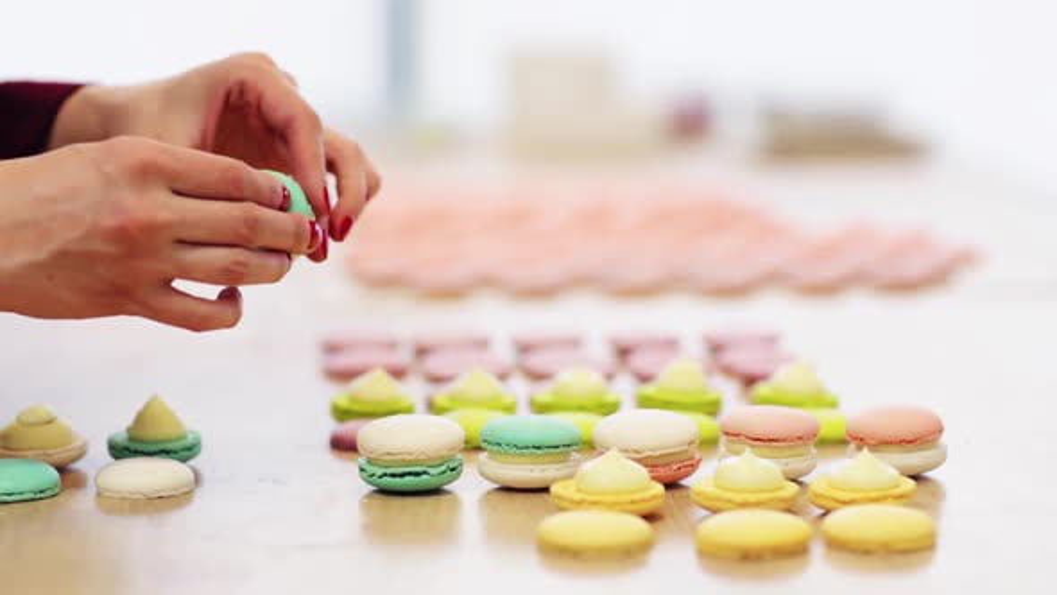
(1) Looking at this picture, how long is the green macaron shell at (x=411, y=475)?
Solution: around 4.4 centimetres
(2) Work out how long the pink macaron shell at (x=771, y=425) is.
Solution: around 4.3 centimetres
